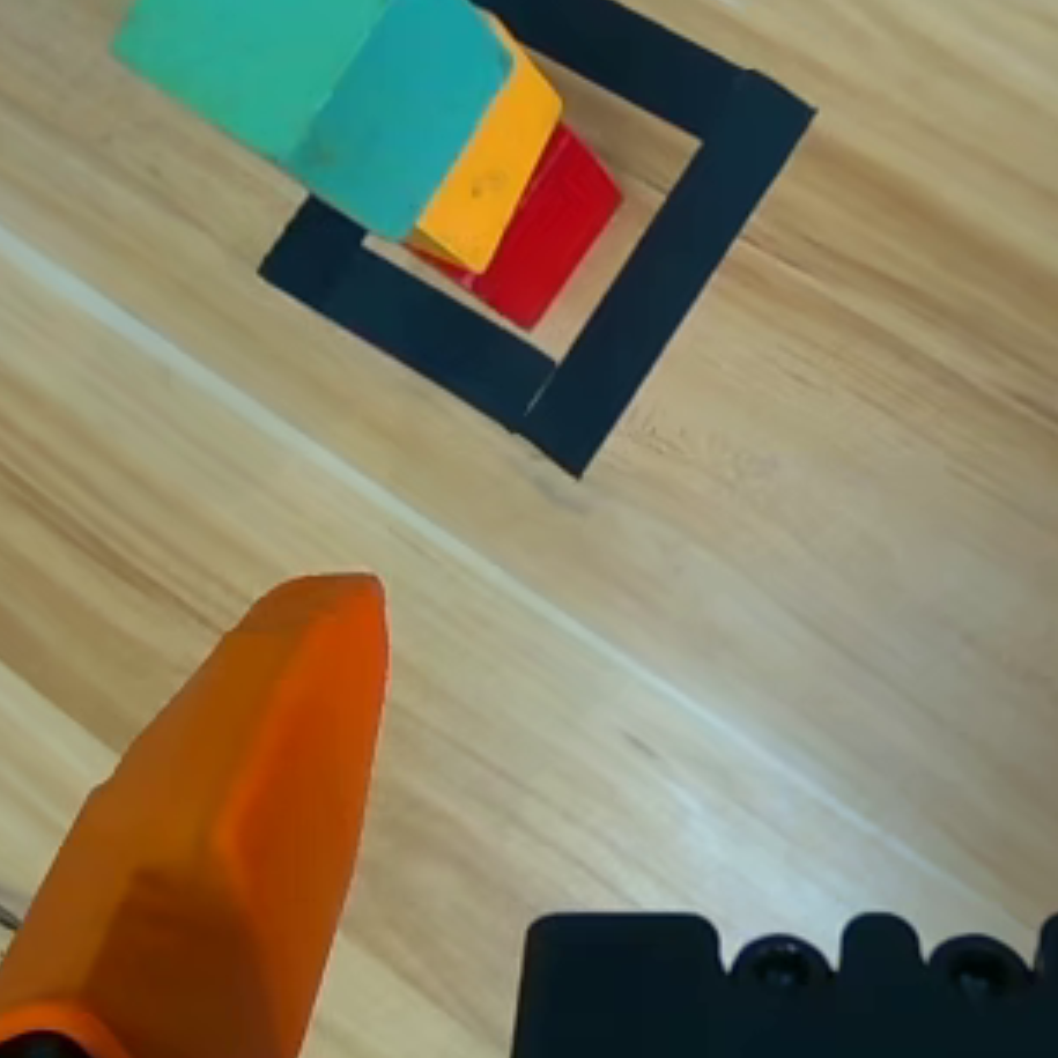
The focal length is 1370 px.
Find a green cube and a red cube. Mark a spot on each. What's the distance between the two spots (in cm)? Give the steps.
Green cube: at (296, 19), depth ≈ 20.9 cm
Red cube: at (567, 202), depth ≈ 30.0 cm
Offset across the image ≈ 3.2 cm
Depth offset = 30.0 − 20.9 = 9.1 cm
Distance = √(offset across the image² + depth offset²) = √(3.2² + 9.1²) = 9.6 cm
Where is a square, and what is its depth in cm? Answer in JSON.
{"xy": [744, 116], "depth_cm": 32.0}
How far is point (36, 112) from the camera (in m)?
0.360
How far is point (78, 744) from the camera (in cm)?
33.7
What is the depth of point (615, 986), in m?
0.082
